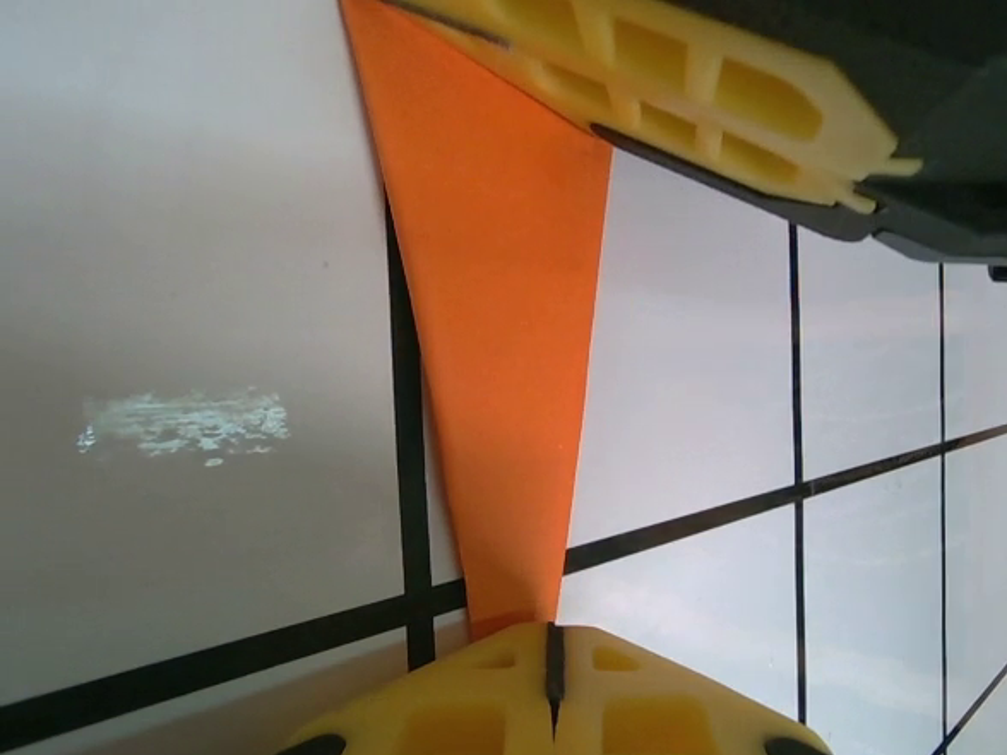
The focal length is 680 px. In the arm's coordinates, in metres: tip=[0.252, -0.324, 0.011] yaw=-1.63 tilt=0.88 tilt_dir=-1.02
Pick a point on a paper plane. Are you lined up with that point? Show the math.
Paper plane: pixel (497, 309)
Where the gripper would land if lowered vertically: (528, 651)
Gap right in the picture ~ -0.009 m
Gap up in the picture ~ 0.048 m
Picture right, in the arm's axes = (cos(yaw), sin(yaw)) = (cos(-1.63), sin(-1.63)) = (-0.059, -0.998)
Picture up, in the arm's axes = (-sin(yaw), cos(yaw)) = (0.998, -0.059)
Move = gap right * picture right + gap up * picture up = -0.009 * (-0.059, -0.998) + 0.048 * (0.998, -0.059) = (0.048, 0.006) m
Goal = tip + move = (0.252, -0.324) + (0.048, 0.006) = (0.300, -0.318) m
Distance to move = sqrt(0.048**2 + 0.006**2) = 0.048 m
Lined up (within 0.02 m)? 0.048 >= 0.02, so no
